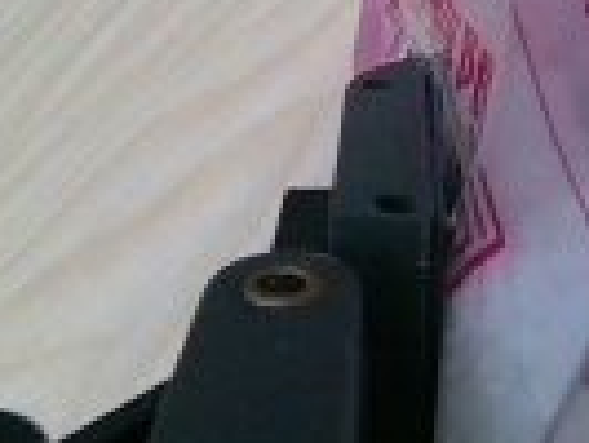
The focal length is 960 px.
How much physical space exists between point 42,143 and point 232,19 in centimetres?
4.7

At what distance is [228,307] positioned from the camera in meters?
0.077

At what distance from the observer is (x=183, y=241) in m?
0.178

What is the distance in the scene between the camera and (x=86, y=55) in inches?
8.43

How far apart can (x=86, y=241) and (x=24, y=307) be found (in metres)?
0.016

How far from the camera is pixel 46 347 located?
18.3 centimetres

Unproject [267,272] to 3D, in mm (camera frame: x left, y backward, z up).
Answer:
(2, -81, -4)

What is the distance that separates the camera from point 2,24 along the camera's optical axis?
0.766ft

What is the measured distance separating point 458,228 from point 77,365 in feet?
0.344

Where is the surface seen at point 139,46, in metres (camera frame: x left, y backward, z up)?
(0.032, -0.207, 0.037)

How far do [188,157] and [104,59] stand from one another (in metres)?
0.038

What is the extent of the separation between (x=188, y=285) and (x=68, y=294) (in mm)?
26

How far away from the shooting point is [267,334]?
73mm

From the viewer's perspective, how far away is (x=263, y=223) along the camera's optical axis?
0.171m

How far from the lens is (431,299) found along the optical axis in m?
0.086

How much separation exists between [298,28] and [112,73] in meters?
0.044

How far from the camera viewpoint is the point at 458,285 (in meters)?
0.086

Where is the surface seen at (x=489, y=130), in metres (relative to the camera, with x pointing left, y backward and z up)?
(-0.018, -0.088, 0.008)
